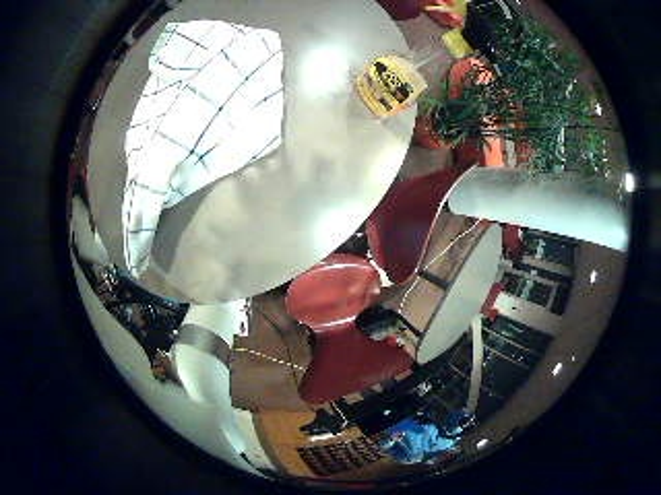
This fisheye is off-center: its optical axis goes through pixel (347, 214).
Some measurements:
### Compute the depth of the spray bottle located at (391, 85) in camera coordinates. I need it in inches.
7.3 in

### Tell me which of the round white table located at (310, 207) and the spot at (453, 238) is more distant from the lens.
the spot at (453, 238)

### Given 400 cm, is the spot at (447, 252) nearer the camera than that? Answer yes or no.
yes

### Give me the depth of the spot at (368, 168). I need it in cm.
26.6 cm

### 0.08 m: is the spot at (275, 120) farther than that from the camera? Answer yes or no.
yes

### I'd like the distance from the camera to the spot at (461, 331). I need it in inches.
30.0 in

